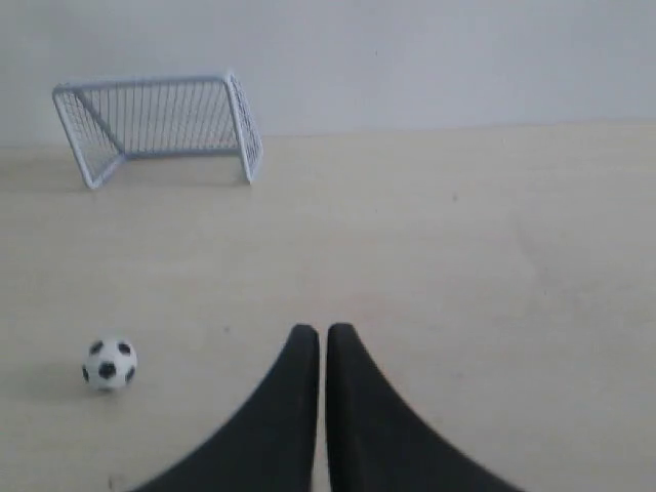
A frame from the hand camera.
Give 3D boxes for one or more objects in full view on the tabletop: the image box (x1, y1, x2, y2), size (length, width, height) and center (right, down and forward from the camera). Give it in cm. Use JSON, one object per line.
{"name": "black and white ball", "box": [82, 338, 137, 391], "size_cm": [3.3, 1.9, 3.6], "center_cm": [-14.8, 8.6, 35.5]}

